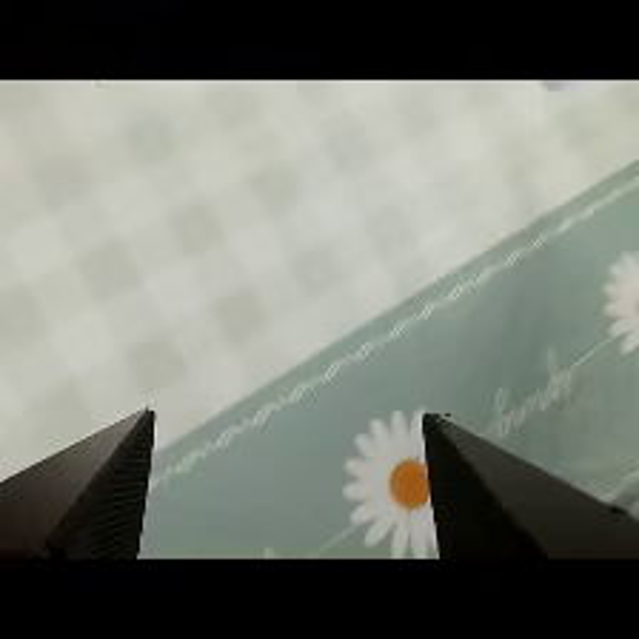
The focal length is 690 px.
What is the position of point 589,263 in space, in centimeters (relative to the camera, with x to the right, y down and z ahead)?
(28.6, -6.5, 67.2)

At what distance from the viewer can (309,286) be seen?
58.4cm

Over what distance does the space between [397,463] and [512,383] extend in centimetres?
13.6

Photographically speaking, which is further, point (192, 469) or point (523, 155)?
point (523, 155)

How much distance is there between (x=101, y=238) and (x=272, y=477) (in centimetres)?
23.4

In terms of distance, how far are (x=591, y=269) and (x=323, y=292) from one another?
281 mm

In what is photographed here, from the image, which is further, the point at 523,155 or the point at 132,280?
the point at 523,155

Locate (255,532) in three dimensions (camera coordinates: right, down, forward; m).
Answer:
(-0.033, 0.158, 0.536)

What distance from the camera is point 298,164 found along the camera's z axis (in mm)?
595

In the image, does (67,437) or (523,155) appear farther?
(523,155)

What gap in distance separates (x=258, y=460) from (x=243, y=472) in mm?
15

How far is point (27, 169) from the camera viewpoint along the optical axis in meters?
0.529

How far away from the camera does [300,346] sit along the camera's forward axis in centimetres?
57.4

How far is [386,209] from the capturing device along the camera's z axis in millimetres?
615

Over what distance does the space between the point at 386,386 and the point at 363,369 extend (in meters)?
0.025

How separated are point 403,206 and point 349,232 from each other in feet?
0.196

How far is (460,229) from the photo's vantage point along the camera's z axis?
63.5 centimetres

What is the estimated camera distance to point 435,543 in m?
0.573

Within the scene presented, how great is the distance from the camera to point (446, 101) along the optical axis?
64.6 cm

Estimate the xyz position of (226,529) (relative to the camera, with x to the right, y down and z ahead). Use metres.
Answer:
(-0.055, 0.154, 0.531)

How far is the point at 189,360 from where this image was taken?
546 mm
